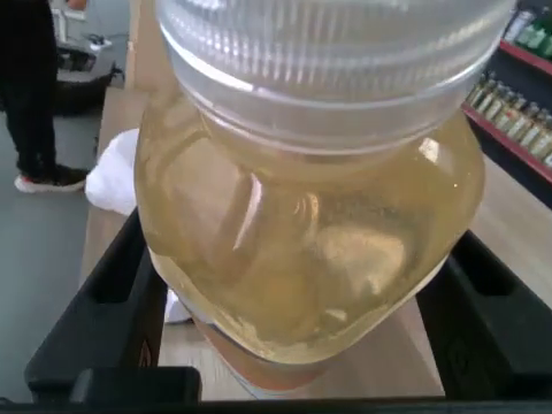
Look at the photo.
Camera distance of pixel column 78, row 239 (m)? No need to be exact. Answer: Roughly 1.4 m
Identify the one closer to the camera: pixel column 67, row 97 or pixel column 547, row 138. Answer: Pixel column 547, row 138
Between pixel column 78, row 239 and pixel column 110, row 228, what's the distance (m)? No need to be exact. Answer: Roughly 1.0 m
